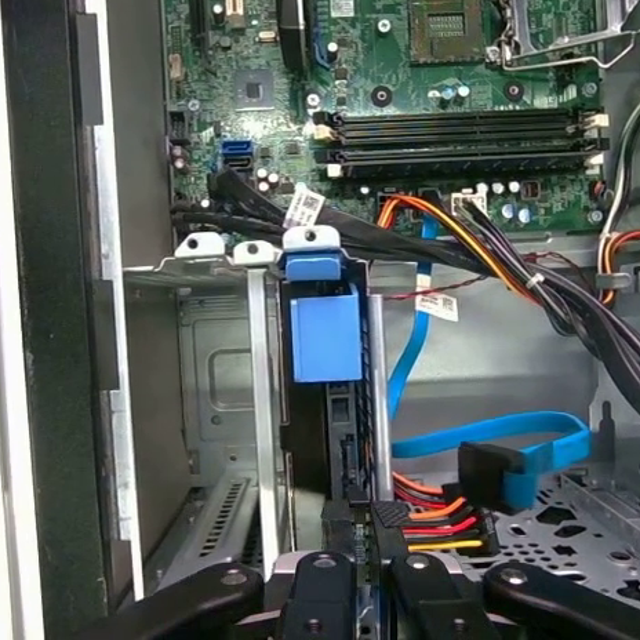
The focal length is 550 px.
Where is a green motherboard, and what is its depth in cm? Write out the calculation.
Pixel: (402, 47)
Opposite edges: (167, 105), (599, 105)
Size in the image = 599 - 167 = 432 px
True size: about 24.5 cm
Depth = focal length * true size / size in the image = 550 * 24.5 / 432 = 31.2 cm
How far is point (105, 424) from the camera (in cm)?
15.8
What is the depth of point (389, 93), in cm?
30.8
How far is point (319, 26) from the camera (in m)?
0.301
